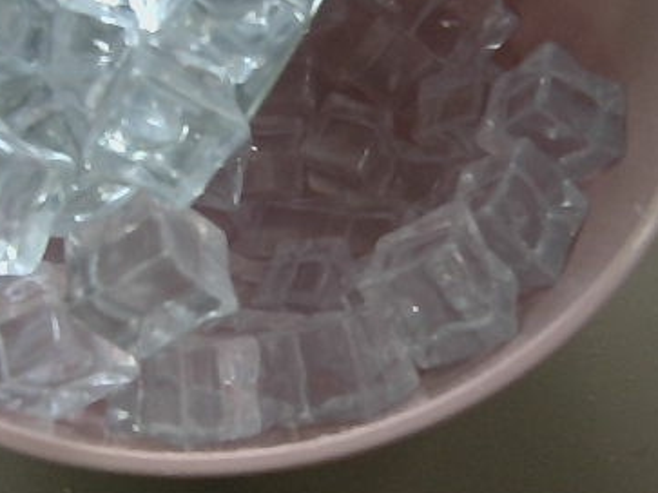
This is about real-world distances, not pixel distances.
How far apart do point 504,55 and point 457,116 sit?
0.080ft

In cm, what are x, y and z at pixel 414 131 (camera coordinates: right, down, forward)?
(2.3, -3.2, 23.4)

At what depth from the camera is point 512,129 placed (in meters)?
0.186

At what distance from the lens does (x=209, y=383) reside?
16.6 centimetres

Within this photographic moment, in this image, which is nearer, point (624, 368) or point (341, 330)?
point (341, 330)

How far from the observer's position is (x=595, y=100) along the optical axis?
185 millimetres

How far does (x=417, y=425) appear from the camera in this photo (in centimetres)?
14.5

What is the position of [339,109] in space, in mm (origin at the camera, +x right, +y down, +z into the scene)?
(3, -39, 238)

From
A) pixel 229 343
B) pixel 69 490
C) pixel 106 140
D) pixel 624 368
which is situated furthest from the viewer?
pixel 624 368

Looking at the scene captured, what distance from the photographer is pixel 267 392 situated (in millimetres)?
169

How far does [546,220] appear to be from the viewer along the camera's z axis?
0.584 feet

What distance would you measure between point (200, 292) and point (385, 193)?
0.106m

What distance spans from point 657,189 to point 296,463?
8.5 centimetres

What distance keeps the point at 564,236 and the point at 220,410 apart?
0.079 m

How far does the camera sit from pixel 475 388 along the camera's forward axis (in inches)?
5.87

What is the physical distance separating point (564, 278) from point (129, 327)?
8.7 cm

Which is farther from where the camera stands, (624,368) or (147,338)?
(624,368)

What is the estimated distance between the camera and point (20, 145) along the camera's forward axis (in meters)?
0.133

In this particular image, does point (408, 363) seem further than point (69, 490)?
No

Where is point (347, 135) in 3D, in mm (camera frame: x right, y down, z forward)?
(5, -31, 237)

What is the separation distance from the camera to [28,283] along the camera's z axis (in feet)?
0.447

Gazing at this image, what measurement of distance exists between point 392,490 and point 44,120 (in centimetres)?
14.5

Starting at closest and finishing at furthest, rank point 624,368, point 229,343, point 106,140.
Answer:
point 106,140 < point 229,343 < point 624,368
